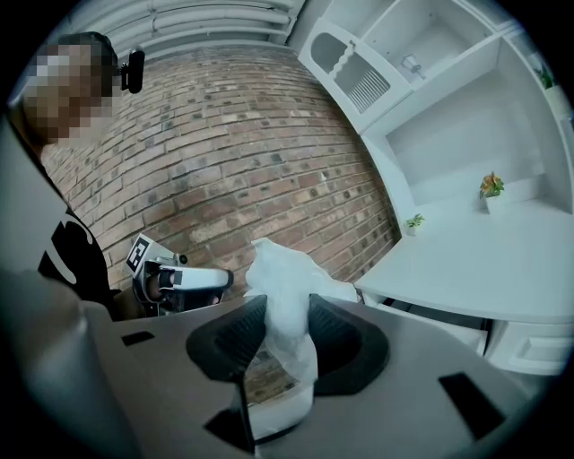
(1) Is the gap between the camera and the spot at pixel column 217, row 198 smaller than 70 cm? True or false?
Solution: True
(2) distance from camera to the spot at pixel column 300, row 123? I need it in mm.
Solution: Depth: 553 mm.
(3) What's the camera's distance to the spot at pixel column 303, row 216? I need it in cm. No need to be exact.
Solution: Estimated at 49 cm.
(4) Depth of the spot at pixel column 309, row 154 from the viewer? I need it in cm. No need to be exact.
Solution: It's 54 cm away.
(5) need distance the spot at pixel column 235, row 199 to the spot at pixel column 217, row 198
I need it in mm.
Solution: Close to 58 mm.
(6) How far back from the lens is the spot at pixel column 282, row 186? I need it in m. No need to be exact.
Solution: I'd say 0.48 m.
